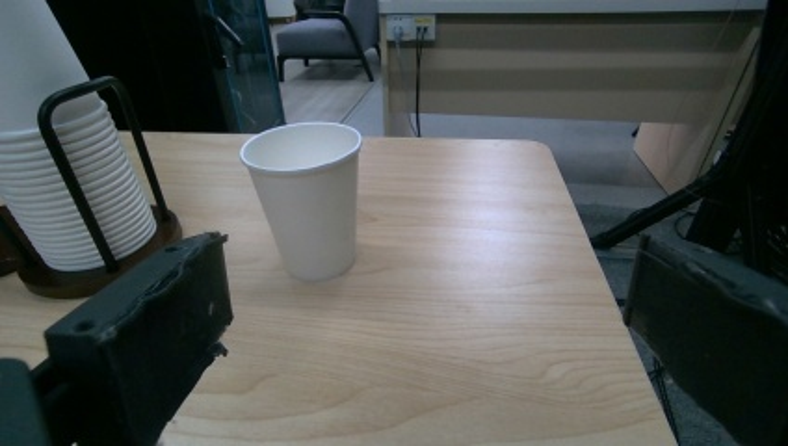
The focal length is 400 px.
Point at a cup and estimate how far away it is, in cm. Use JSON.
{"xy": [305, 199], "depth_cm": 23.6}
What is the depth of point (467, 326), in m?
0.242
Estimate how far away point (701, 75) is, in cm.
131.7
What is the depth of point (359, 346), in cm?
23.2
